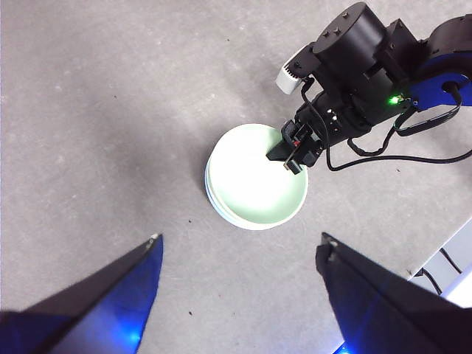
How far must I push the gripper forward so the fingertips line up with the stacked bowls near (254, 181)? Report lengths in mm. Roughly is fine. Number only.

315

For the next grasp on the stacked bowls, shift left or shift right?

right

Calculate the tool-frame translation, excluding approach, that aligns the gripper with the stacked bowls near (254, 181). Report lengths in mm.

18 right, then 94 down

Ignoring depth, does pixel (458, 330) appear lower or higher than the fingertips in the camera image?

lower

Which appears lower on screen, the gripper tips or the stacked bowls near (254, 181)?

the gripper tips

